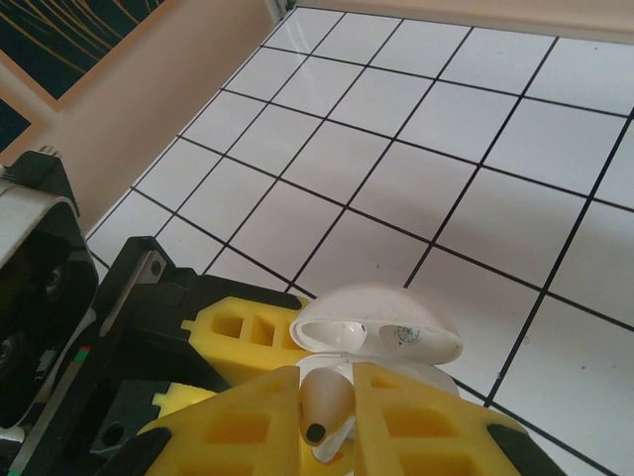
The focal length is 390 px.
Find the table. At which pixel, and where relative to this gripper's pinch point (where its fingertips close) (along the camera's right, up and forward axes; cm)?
(456, 188), offset (13.6, 8.7, 29.4)

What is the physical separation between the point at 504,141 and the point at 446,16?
24.3 cm

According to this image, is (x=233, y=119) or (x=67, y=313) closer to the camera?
(x=67, y=313)

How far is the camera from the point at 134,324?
124 millimetres

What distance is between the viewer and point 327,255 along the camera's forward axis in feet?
1.295

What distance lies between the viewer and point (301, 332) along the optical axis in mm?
114

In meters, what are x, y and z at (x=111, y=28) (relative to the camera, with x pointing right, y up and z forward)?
(-0.275, 0.286, 0.518)

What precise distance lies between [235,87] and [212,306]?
1.739 ft

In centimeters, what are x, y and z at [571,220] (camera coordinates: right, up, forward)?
(22.1, 1.9, 33.7)

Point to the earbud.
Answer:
[323,402]

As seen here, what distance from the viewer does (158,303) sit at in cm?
12.9

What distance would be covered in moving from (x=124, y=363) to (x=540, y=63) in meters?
0.499

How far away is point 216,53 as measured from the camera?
0.642m

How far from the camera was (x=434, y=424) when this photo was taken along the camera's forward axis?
70mm

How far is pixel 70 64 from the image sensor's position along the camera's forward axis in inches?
19.63

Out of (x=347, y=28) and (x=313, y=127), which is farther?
(x=347, y=28)

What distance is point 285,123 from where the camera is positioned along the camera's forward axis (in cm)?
51.2

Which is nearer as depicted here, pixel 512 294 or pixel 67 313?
pixel 67 313

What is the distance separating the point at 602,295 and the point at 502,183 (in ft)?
0.423
